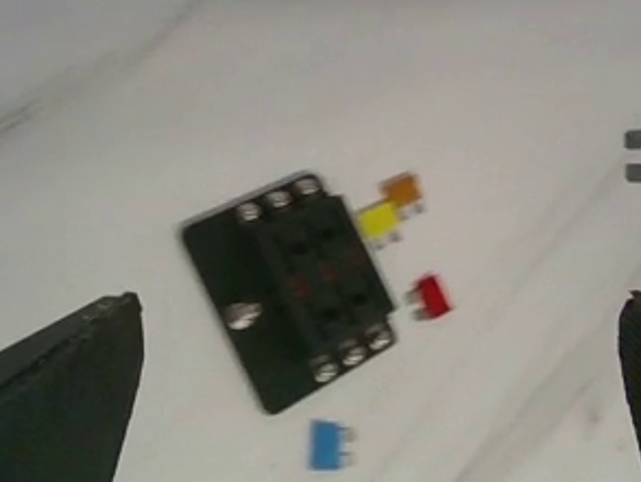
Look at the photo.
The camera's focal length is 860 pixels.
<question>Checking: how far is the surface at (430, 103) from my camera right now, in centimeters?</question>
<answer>42.5 cm</answer>
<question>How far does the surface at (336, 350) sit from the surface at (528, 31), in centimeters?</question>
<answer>21.9 cm</answer>
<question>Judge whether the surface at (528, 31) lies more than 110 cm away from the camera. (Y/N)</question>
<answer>N</answer>
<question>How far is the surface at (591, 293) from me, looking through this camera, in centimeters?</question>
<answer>44.2 cm</answer>
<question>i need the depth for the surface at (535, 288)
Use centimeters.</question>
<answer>42.7 cm</answer>
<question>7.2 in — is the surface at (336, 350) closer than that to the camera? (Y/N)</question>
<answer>N</answer>
